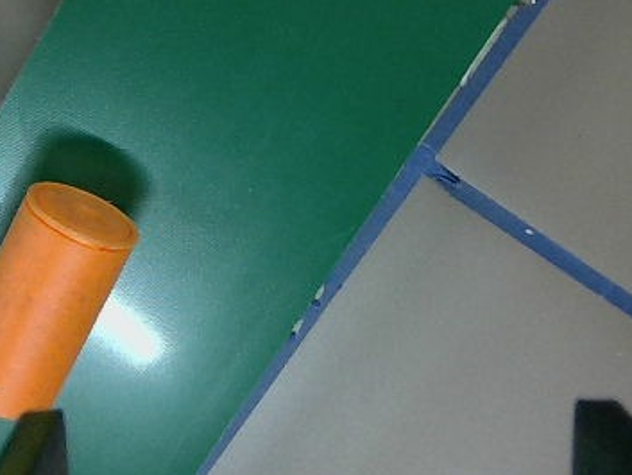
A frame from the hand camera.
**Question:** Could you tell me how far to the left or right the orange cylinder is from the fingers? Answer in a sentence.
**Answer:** Seen from the wrist camera, the orange cylinder is offset from the fingertips by 8.1 cm left.

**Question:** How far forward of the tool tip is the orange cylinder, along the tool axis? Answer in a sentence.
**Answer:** In the gripper's forward direction, the gap from the tips to the orange cylinder measures 14.7 cm.

